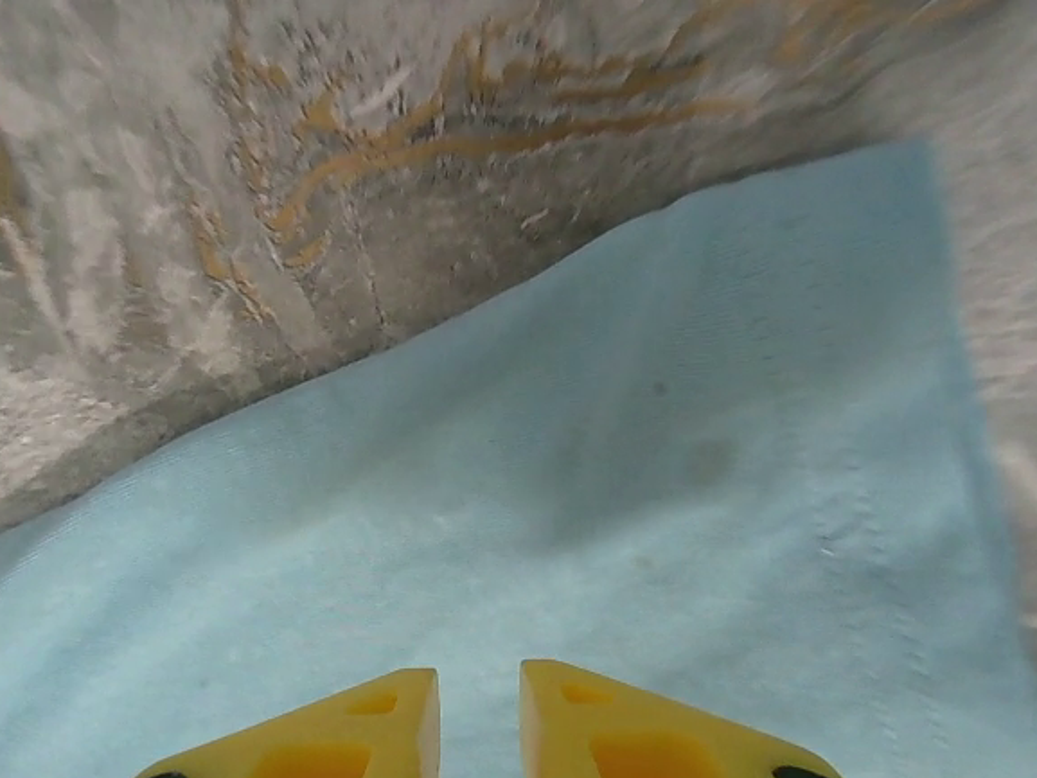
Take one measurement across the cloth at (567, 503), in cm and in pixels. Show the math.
Actual size ~ 15.4 cm
Endpoints: (74, 503), (998, 503)
Size in the image = 998 - 74 = 924 px
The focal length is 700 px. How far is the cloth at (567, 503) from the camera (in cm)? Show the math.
Depth = focal length * actual size / size in the image = 700 * 15.4 / 924 = 11.7 cm
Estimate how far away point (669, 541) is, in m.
0.115
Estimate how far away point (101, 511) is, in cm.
12.7
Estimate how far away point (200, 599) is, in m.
0.133
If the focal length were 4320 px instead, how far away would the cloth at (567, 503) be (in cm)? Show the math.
Depth = focal length * actual size / size in the image = 4320 * 15.4 / 924 = 72.0 cm
